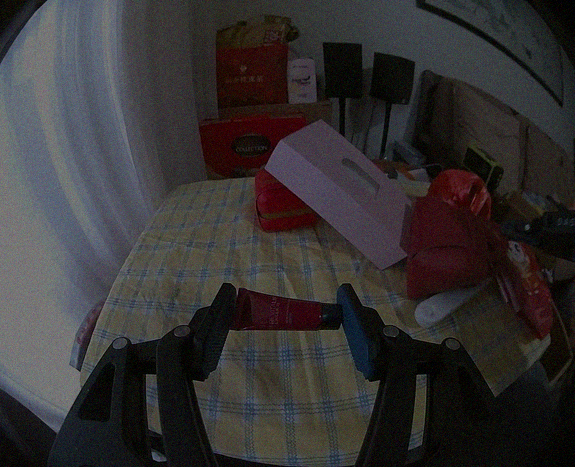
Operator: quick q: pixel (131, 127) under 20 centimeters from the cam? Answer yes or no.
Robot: no
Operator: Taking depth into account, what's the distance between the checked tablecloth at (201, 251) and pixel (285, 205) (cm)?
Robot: 11.9 centimeters
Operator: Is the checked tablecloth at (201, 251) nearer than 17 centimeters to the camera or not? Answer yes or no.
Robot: no
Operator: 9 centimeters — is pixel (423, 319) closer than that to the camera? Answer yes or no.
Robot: no
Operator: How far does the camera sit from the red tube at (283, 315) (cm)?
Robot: 10.9 centimeters
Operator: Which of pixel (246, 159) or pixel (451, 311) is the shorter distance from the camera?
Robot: pixel (451, 311)
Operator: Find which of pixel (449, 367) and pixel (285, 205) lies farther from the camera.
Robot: pixel (285, 205)
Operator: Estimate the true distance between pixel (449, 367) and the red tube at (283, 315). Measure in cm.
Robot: 8.3 centimeters
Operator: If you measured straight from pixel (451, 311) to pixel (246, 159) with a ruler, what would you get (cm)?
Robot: 62.9 centimeters
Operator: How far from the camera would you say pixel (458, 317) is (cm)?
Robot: 16.9 centimeters
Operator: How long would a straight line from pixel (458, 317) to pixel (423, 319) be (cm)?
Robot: 6.4 centimeters
